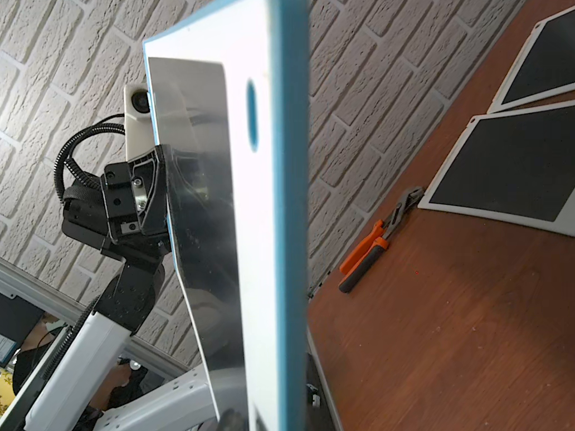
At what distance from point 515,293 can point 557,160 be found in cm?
14.5

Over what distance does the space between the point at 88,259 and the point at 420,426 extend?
67.5 centimetres

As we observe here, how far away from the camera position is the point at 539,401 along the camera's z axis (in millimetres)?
291

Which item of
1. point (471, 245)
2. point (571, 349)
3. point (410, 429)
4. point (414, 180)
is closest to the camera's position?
point (571, 349)

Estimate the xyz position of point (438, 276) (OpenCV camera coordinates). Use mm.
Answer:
(182, 69, 461)

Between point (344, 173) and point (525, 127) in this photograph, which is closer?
point (525, 127)

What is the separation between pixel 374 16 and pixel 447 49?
6.22 inches

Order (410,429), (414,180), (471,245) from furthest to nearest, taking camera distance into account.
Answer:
1. (414,180)
2. (471,245)
3. (410,429)

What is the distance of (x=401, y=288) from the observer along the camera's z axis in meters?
0.510

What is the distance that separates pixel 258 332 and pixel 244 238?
0.018m

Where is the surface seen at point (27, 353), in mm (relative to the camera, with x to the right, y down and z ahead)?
(-580, 288, 815)

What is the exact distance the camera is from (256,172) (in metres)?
0.065

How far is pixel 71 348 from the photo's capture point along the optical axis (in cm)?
44.0

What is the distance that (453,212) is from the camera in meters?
0.501

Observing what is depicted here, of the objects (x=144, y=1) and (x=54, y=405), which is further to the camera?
(x=144, y=1)

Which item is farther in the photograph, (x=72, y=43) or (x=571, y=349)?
(x=72, y=43)

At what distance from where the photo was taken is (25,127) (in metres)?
0.690

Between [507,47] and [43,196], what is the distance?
86.8 cm

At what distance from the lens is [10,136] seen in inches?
27.15

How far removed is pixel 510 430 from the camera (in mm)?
298

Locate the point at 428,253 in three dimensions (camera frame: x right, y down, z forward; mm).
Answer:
(186, 47, 503)

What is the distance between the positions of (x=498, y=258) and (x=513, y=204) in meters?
0.065

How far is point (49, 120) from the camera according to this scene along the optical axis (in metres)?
0.691
